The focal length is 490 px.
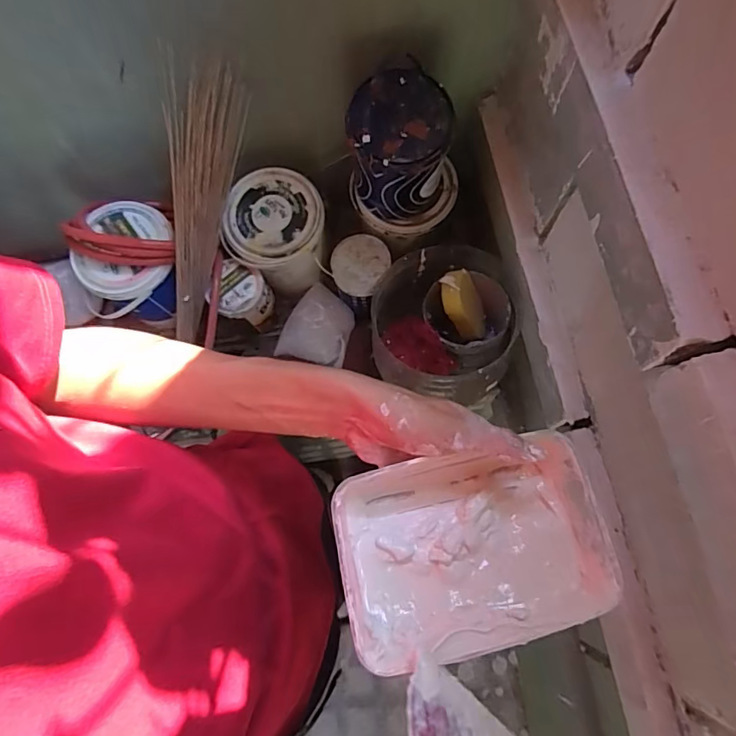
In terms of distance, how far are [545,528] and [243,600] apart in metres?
0.223

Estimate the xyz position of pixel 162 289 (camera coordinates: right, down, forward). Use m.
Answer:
(-0.350, -0.134, 0.833)

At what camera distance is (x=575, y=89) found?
1.695 feet

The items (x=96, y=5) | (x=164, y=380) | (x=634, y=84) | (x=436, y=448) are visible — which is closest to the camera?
(x=436, y=448)

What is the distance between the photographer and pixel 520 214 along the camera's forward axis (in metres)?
0.762

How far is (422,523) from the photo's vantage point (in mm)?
337

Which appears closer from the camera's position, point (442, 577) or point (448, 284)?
point (442, 577)

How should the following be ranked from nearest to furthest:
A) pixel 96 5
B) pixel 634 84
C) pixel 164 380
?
pixel 164 380
pixel 634 84
pixel 96 5

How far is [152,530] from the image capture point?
0.980 ft

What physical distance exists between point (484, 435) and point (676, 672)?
1.498 feet

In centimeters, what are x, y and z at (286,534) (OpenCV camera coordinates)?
(-7.1, 14.6, 42.8)

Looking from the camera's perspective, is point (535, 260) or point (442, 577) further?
point (535, 260)

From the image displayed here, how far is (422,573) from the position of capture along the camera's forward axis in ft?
1.063

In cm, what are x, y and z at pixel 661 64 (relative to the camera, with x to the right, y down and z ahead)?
(26.6, -27.4, 44.2)

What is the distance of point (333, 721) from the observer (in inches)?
47.89

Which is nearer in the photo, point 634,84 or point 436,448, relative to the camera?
point 436,448

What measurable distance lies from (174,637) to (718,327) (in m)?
0.462

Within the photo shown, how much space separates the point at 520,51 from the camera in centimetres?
73.4

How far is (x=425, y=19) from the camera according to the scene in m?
0.687

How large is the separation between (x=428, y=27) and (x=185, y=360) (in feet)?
2.063

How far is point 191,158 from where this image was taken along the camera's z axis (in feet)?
2.384

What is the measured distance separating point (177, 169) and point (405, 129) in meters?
0.353

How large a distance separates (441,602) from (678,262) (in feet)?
1.123
